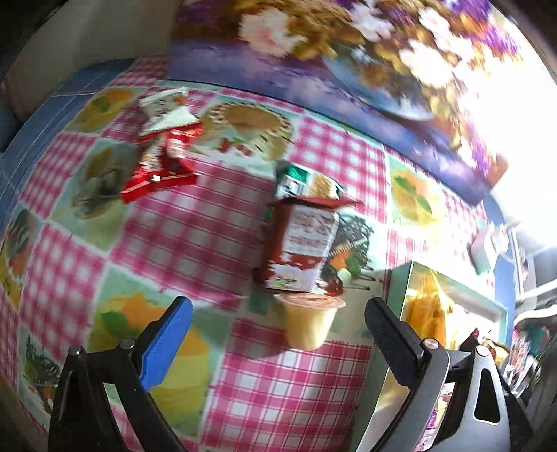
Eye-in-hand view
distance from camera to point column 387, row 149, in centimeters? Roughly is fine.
Roughly 26 cm.
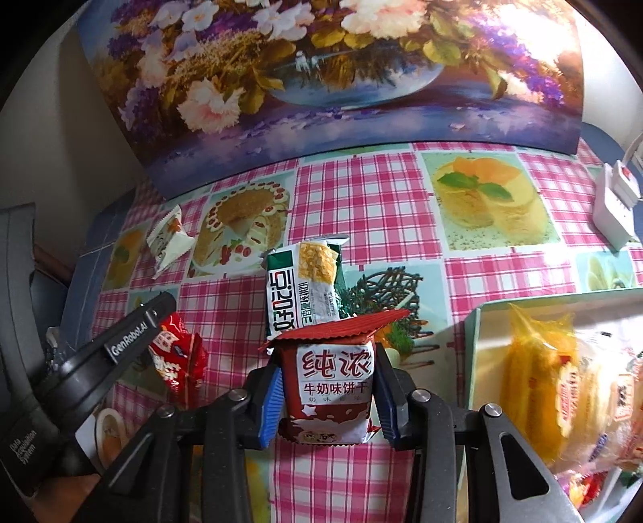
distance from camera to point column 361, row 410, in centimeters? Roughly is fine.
Roughly 10 cm.
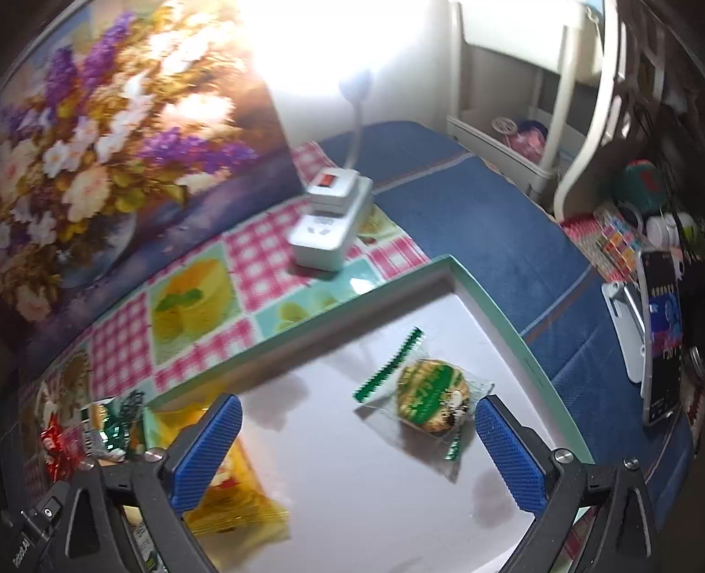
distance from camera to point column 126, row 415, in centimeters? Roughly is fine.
Roughly 20 cm.
